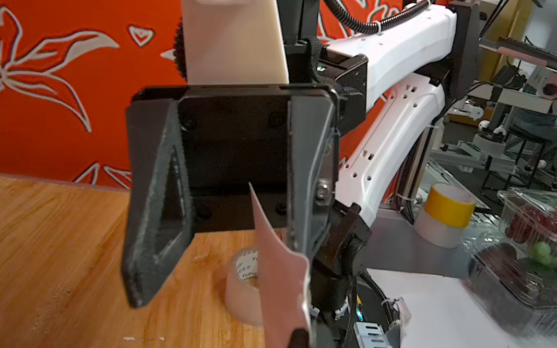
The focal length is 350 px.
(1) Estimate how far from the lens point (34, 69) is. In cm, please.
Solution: 65.6 cm
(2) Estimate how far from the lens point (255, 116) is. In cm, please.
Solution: 17.2 cm
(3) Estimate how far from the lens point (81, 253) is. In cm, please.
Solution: 50.9 cm
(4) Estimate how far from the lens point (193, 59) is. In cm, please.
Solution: 17.6 cm
